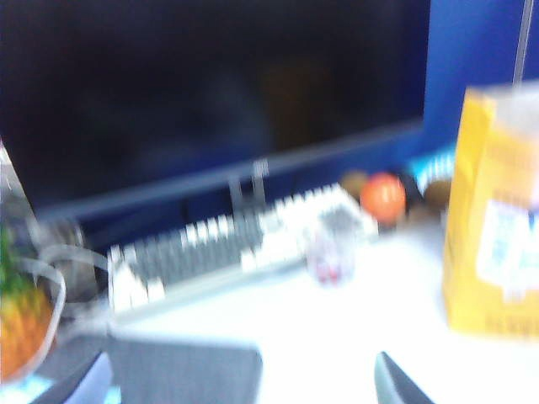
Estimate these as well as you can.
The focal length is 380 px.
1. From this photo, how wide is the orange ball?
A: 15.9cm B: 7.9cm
B: 7.9cm
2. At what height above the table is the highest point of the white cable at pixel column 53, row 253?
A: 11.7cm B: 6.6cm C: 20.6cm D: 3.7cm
A: 11.7cm
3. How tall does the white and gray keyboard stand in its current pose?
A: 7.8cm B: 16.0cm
A: 7.8cm
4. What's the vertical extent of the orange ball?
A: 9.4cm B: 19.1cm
A: 9.4cm
